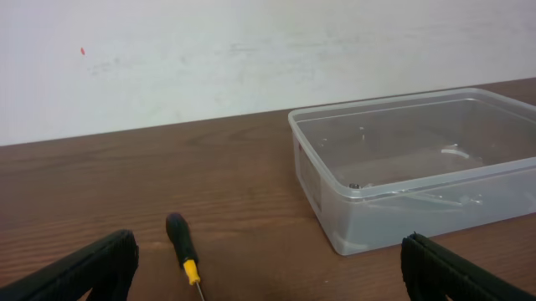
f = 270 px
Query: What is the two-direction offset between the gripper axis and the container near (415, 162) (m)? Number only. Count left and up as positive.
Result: -0.227, -0.129
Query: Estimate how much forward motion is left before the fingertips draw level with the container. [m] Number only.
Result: 0.300
